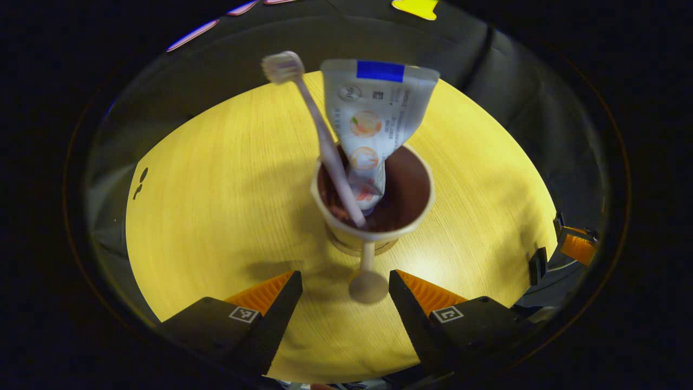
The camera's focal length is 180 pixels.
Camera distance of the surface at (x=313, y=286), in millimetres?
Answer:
About 168 millimetres.
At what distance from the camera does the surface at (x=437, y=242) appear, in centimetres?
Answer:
About 18.8 centimetres.
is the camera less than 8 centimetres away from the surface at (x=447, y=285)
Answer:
Nope.
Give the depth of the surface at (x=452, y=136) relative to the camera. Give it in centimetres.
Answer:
About 25.8 centimetres.
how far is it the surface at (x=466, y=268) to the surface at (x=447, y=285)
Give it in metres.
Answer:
About 0.039 metres.
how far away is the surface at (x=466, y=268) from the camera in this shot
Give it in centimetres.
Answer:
About 17.3 centimetres.
